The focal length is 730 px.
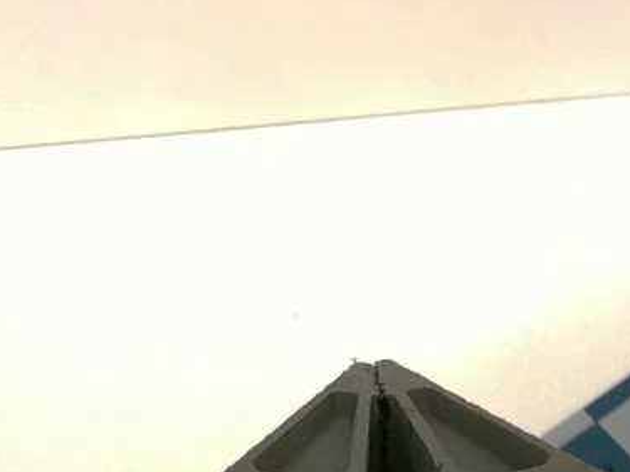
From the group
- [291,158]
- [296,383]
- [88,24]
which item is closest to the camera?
[296,383]

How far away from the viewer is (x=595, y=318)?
20.49 inches

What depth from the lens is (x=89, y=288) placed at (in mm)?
541

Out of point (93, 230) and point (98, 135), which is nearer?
point (93, 230)

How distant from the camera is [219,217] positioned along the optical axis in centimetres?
58.8

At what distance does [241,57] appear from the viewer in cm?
61.6

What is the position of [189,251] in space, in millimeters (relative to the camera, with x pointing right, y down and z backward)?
(-97, 12, -565)

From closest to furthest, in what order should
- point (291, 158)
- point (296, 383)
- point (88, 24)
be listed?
point (296, 383) < point (88, 24) < point (291, 158)

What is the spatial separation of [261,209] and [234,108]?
4.32 inches

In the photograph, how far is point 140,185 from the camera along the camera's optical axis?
0.61 meters

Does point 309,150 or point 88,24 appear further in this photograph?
point 309,150

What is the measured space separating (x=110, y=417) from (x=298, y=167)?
0.873 ft

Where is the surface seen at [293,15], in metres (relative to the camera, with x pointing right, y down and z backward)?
(-0.017, -0.177, -0.594)

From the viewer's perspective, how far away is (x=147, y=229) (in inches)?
22.88

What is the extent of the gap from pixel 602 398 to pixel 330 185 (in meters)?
0.30

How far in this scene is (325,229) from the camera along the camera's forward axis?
58.1cm

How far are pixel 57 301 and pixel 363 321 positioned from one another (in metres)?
0.22

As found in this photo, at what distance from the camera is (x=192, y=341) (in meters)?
0.51

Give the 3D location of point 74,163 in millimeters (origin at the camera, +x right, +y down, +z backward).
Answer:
(-206, -62, -632)

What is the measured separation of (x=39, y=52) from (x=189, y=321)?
0.832ft

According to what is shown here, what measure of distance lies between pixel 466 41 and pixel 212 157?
0.789 feet

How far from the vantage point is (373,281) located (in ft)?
1.78

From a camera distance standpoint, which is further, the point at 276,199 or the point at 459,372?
the point at 276,199
